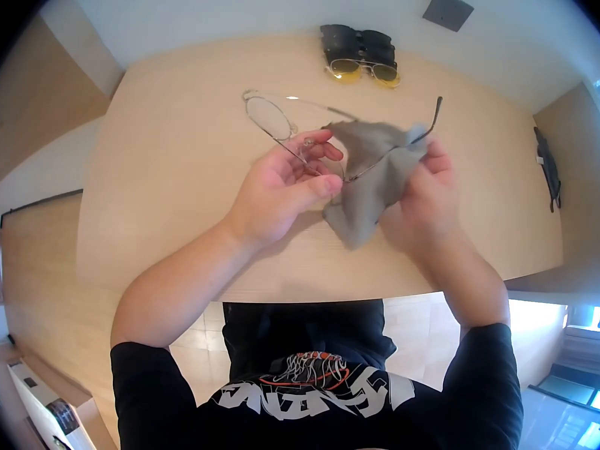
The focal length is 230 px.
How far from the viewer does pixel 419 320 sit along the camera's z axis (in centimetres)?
102.9

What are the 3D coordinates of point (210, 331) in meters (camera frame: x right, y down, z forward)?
(-0.449, 0.518, 0.990)

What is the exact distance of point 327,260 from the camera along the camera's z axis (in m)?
0.290

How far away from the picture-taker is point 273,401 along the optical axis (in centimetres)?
22.6

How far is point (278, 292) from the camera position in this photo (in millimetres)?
282

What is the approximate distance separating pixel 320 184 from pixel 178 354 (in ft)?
3.553

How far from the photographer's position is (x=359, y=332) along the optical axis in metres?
0.482

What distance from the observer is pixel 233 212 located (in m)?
0.217

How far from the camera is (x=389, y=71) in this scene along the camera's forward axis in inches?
15.52

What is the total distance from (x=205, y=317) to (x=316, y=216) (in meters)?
0.955

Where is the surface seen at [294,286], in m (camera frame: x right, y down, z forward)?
(-0.007, 0.078, 0.284)

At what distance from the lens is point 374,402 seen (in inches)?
8.44

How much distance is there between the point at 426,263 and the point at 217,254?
0.253 metres

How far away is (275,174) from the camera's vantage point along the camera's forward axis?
213 millimetres

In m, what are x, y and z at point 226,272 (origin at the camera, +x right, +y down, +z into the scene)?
(-0.080, 0.050, 0.239)
